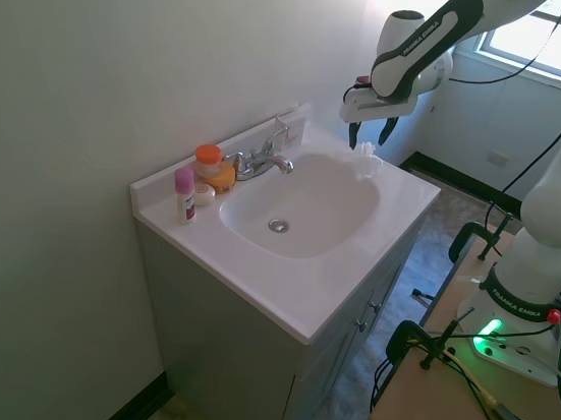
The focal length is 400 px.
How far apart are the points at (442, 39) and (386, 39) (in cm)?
19.8
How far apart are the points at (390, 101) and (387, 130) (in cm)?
26.2
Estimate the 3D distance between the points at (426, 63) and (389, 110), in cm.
27.9
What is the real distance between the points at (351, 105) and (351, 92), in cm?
3.0
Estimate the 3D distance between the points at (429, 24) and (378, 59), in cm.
12.7
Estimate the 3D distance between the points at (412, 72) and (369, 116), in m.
0.25
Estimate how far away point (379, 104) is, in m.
0.98
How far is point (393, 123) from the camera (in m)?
1.05
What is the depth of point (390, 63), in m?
0.77
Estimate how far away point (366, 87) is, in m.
0.94
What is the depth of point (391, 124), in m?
1.05
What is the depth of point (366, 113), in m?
0.98
